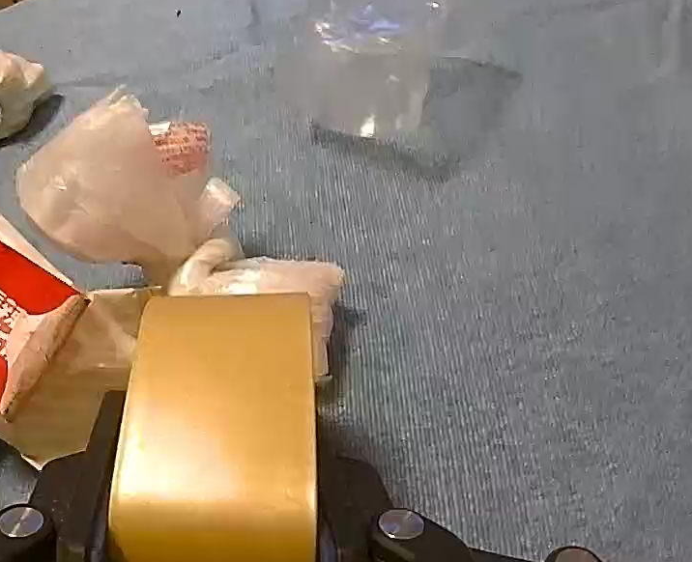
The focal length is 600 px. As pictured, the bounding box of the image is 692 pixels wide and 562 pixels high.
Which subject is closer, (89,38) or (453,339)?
(453,339)

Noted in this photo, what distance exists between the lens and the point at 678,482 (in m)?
0.127

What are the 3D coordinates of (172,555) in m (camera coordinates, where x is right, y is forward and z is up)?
(-0.024, 0.081, -0.042)

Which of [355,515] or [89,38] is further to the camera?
[89,38]

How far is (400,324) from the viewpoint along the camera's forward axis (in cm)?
17.1

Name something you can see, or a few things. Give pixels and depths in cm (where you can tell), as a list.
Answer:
- gold tape roll [218, 458]: 8.9 cm
- clear plastic cup [378, 42]
- knotted clear bag [127, 178]

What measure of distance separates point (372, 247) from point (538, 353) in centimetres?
6.4

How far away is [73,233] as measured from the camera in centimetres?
14.7

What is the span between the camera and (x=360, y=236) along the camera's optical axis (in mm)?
196

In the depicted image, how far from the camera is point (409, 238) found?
0.192 meters

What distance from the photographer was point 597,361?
15.3cm

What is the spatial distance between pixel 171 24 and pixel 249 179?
17.8cm

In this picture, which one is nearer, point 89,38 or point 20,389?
point 20,389

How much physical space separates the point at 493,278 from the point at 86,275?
0.469 feet

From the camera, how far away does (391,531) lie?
0.265 ft

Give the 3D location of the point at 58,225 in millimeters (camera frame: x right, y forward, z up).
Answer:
(-78, 147, 15)

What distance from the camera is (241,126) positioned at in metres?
0.247

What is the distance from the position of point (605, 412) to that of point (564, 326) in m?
0.028
